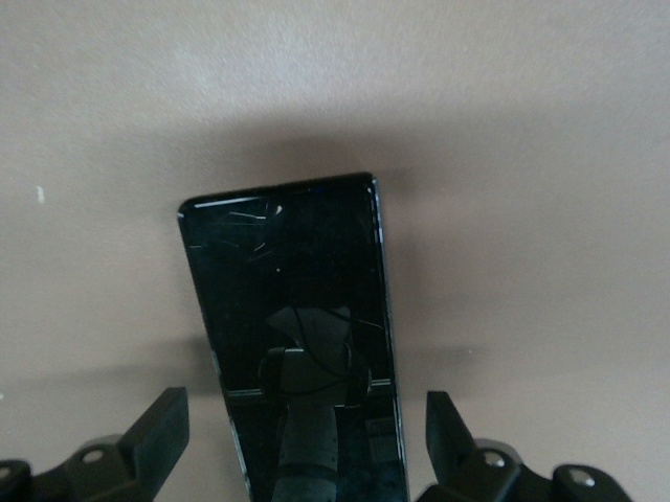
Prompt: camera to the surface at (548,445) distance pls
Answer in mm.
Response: ~189 mm.

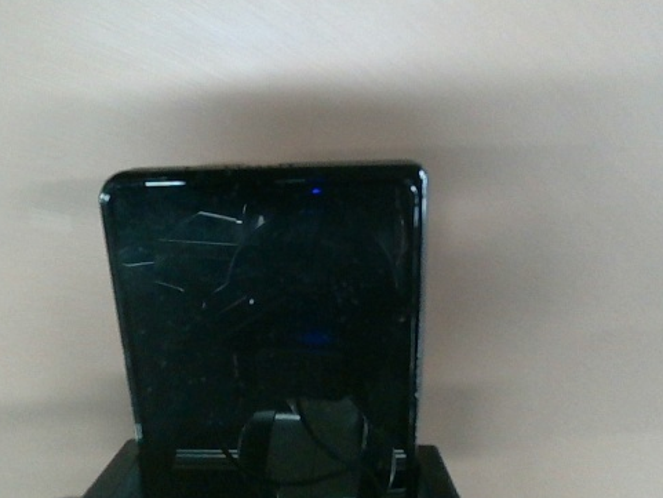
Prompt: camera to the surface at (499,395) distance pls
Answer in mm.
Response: ~172 mm.

